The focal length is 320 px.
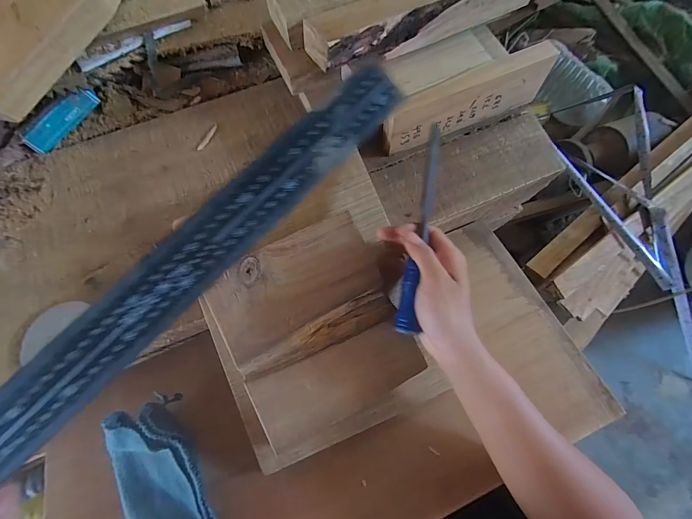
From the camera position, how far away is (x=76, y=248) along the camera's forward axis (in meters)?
0.41

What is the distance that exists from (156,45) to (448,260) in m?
0.48

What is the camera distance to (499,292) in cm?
44.5

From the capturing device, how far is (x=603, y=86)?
1.08 metres

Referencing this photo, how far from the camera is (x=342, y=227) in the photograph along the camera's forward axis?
34.7cm

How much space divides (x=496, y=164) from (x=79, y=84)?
1.846 feet

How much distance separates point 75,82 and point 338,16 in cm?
35.3

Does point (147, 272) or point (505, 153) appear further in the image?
point (505, 153)

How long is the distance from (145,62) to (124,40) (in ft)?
0.10

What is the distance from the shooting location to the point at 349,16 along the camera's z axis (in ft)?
1.27

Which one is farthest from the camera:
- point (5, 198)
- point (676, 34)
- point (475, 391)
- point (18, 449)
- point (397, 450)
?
point (676, 34)

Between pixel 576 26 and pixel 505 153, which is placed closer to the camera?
pixel 505 153

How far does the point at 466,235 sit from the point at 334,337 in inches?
10.81

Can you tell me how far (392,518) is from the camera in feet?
1.11

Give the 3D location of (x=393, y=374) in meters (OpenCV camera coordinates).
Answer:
(0.049, 0.120, 0.337)

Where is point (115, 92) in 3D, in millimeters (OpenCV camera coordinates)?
(-331, -241, 466)

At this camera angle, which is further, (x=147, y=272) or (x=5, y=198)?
(x=5, y=198)

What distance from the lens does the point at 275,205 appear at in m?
0.24

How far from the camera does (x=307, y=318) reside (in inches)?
13.15

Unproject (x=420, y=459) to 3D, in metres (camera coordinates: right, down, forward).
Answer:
(0.082, 0.222, 0.359)

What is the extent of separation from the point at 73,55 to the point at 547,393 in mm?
706

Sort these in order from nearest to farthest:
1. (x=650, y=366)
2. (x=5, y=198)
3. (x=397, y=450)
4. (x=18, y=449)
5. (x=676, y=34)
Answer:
(x=18, y=449) < (x=397, y=450) < (x=5, y=198) < (x=650, y=366) < (x=676, y=34)

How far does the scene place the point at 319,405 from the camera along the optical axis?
1.058 feet
